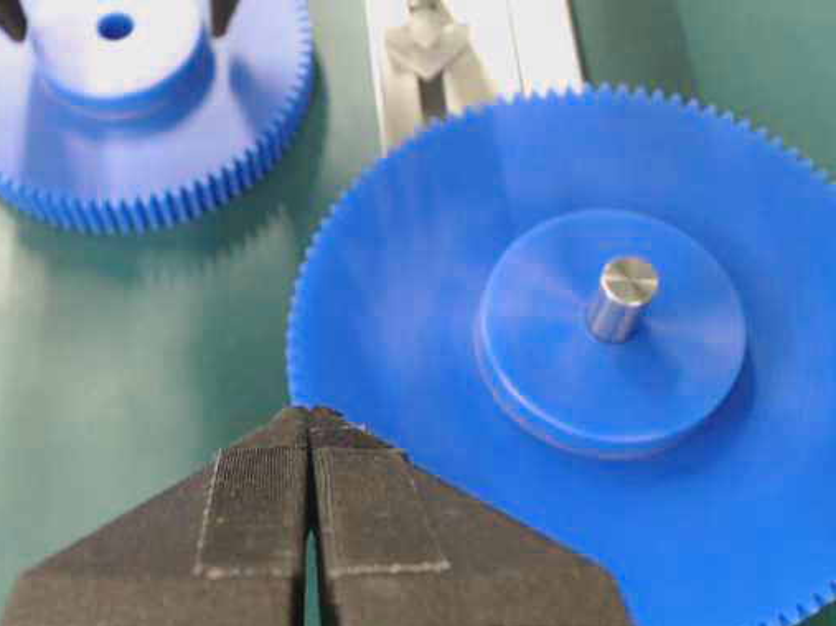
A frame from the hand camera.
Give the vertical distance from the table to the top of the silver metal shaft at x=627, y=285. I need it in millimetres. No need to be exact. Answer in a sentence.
Its top is 81mm up.

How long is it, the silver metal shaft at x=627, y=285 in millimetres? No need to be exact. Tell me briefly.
Best guess, 21mm.

